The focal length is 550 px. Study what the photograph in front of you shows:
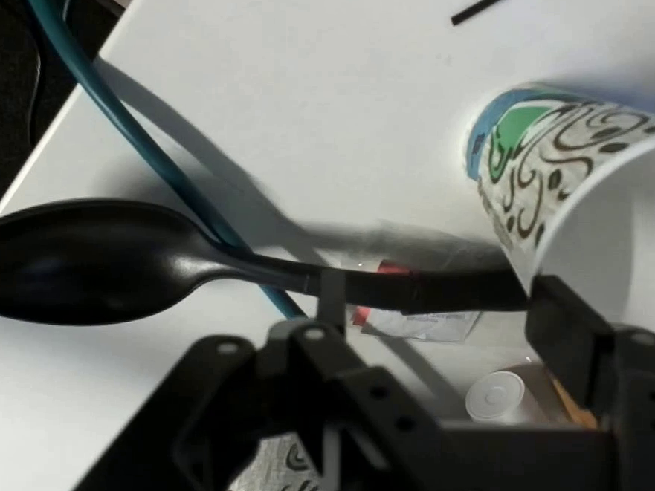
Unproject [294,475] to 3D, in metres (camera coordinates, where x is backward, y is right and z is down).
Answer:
(-0.270, -0.016, 0.114)

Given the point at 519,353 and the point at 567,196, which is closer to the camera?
the point at 567,196

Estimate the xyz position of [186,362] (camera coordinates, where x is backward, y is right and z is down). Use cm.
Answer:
(-11.1, -2.9, 2.4)

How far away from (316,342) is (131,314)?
15.5 centimetres

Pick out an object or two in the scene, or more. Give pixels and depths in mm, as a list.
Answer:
- teal hose (140, 140): 228 mm
- cup (549, 163): 179 mm

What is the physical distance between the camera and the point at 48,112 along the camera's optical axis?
1113 millimetres

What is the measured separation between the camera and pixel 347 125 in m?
0.251

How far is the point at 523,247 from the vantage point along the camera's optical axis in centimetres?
17.9

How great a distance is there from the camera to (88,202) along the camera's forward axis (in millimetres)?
223

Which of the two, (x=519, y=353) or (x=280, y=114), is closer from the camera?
(x=280, y=114)

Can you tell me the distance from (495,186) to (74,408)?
0.264 m

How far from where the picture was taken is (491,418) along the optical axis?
34.6 centimetres

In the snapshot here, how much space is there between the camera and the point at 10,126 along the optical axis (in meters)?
1.124

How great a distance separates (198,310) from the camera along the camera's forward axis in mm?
295

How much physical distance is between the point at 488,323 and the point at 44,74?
1064mm

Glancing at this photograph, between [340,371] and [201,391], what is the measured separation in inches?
1.03

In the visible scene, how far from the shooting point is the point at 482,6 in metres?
0.232

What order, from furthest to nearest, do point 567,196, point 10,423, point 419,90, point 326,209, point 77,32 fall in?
point 77,32
point 10,423
point 326,209
point 419,90
point 567,196
